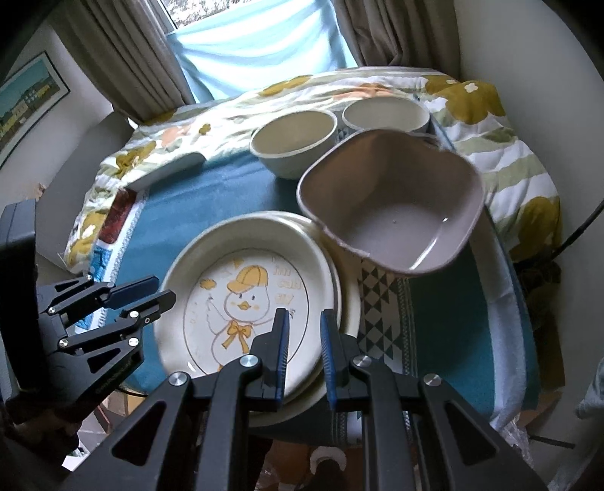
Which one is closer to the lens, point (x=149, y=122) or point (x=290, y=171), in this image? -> point (x=290, y=171)
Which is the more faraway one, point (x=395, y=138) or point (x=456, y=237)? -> point (x=395, y=138)
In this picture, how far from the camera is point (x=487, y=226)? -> 6.6 inches
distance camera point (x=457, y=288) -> 7.0 inches
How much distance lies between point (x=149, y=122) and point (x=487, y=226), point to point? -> 70.2 inches
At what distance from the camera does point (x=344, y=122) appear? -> 9.7 inches
